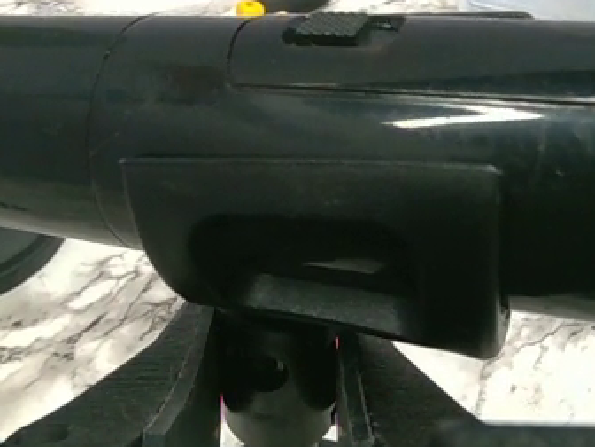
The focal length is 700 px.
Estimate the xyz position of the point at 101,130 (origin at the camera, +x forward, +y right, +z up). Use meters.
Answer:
(0.088, -0.025, 0.012)

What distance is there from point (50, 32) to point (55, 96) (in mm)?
12

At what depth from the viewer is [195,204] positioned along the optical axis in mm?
83

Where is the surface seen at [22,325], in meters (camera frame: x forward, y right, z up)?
(0.310, -0.122, -0.045)

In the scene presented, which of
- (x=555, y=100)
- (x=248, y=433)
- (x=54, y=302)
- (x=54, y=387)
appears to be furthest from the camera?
(x=54, y=302)

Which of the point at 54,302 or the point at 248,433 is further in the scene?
the point at 54,302

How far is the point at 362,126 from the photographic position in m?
0.075

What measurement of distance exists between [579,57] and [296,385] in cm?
5.3

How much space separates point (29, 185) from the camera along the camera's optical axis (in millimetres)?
95

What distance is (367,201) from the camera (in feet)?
0.246

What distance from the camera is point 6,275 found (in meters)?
0.317

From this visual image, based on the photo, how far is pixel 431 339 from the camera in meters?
0.082

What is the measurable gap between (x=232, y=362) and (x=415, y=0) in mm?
475

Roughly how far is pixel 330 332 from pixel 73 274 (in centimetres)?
24.5

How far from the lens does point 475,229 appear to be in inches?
2.84

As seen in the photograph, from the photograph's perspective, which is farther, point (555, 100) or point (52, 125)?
point (52, 125)

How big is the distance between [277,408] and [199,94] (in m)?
0.051

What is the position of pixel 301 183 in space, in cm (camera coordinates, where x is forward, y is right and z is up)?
(7.8, 0.1, 0.4)

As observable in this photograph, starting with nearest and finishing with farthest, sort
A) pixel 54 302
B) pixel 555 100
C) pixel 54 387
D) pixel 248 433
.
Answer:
pixel 555 100 → pixel 248 433 → pixel 54 387 → pixel 54 302

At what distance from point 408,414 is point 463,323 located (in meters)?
0.013

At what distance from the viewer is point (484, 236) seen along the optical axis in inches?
2.84

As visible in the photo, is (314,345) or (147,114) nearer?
(147,114)

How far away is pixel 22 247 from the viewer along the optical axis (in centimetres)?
32.2
